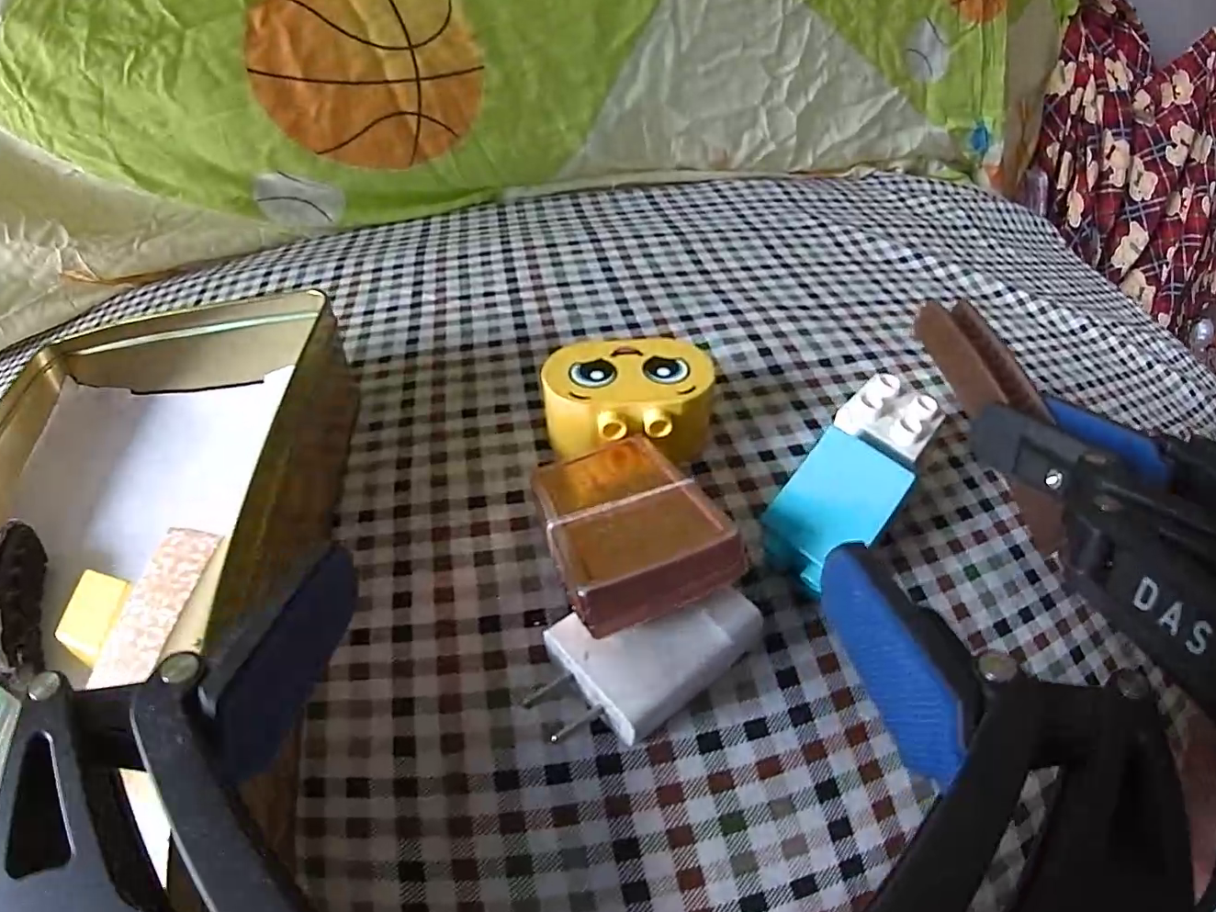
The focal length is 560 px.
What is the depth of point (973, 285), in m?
0.315
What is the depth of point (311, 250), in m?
0.372
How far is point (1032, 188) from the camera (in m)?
0.524
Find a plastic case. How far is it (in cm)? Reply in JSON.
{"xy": [641, 545], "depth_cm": 13.3}
